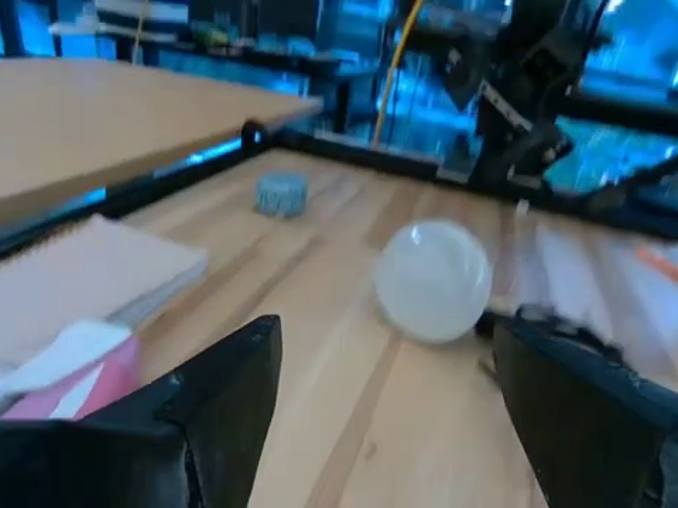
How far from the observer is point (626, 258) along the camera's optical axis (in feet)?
1.817

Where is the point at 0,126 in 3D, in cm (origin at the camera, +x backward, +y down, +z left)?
(-64.1, -18.2, 48.1)

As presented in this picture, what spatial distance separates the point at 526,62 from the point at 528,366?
0.502m

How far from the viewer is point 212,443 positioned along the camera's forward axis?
2.62 inches

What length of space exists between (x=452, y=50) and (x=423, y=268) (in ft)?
0.967

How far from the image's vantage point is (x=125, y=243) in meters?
0.406

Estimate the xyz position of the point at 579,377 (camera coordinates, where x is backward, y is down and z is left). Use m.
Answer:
(-0.073, 0.020, -0.039)

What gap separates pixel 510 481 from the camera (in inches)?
9.86

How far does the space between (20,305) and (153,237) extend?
0.423 feet

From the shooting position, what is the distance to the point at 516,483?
25.1cm

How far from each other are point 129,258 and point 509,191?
0.548 meters

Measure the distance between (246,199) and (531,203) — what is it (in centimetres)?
42.1

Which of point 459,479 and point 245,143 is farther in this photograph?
point 245,143

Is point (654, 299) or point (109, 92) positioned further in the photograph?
point (109, 92)

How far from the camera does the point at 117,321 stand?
12.40 inches

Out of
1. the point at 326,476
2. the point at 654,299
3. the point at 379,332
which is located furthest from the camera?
the point at 654,299

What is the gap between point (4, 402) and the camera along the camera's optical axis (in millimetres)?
217

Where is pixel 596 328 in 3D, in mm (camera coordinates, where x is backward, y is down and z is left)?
(-405, 66, -229)

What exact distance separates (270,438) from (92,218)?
30.7cm

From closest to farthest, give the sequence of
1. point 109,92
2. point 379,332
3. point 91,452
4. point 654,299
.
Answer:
1. point 91,452
2. point 379,332
3. point 654,299
4. point 109,92

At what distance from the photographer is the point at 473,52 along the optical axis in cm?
48.6

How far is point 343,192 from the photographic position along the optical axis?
0.641m

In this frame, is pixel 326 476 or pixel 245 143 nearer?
pixel 326 476
